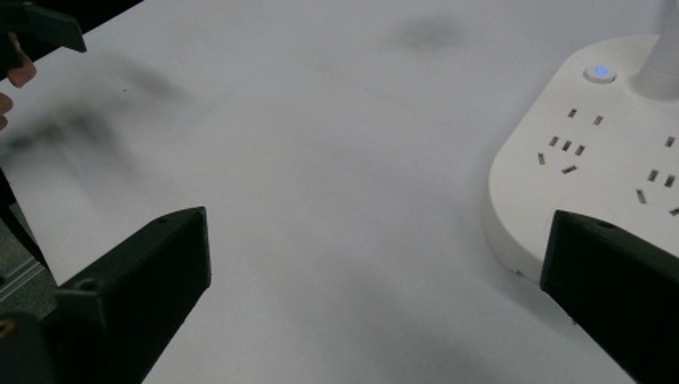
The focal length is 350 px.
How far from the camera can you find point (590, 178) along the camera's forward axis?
167mm

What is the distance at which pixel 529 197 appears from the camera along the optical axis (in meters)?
0.17

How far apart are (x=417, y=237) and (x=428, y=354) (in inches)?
2.48

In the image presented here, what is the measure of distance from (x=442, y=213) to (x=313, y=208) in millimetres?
82

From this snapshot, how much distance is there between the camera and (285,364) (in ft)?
0.59

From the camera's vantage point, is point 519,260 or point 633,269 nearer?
point 633,269

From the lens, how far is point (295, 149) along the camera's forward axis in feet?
0.87

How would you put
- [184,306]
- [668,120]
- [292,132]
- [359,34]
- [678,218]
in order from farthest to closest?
[359,34], [292,132], [668,120], [678,218], [184,306]

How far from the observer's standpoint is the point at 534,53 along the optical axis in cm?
26.8

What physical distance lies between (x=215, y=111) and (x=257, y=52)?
0.09 m

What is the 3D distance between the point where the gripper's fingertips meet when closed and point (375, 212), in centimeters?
10.8

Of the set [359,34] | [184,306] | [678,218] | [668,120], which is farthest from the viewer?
[359,34]

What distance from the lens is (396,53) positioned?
305 millimetres

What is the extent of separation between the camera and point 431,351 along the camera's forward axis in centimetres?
16.8

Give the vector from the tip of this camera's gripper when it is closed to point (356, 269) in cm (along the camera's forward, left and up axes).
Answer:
(8.8, -0.1, -3.8)

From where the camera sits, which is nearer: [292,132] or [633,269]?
[633,269]

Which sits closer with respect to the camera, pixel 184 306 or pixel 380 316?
pixel 184 306

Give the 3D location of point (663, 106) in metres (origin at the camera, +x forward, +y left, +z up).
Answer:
(0.181, -0.170, 0.045)

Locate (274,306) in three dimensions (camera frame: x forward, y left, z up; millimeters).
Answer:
(198, 37, -66)

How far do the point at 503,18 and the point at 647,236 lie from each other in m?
0.23

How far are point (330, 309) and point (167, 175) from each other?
180 millimetres

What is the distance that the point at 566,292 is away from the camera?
0.09 m

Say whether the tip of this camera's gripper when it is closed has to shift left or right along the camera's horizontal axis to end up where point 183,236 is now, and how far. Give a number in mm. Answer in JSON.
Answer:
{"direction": "left", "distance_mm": 39}

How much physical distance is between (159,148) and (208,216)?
0.336 feet

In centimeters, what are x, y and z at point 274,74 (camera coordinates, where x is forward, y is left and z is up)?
(32.7, 6.0, 11.0)

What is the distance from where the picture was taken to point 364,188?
0.23m

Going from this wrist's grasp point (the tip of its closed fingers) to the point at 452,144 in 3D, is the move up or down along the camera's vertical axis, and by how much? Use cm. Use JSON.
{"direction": "up", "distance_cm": 3.8}
